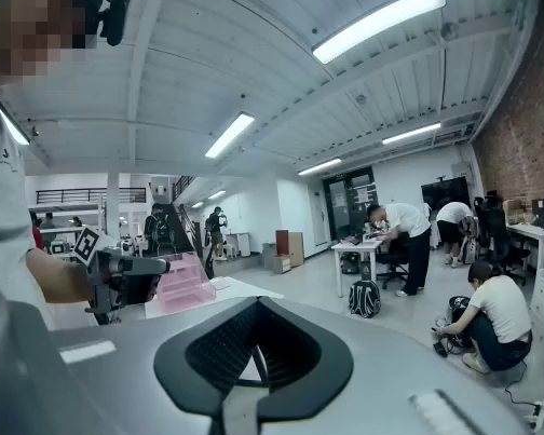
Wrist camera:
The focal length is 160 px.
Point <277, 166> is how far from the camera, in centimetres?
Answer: Approx. 435.6 cm
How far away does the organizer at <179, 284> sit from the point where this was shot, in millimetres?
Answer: Approx. 807 mm
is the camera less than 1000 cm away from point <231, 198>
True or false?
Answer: True
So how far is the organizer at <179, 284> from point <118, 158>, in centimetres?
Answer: Approx. 353.5 cm
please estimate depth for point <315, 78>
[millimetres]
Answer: Approx. 1655 mm
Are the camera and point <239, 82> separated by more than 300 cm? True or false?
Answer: False
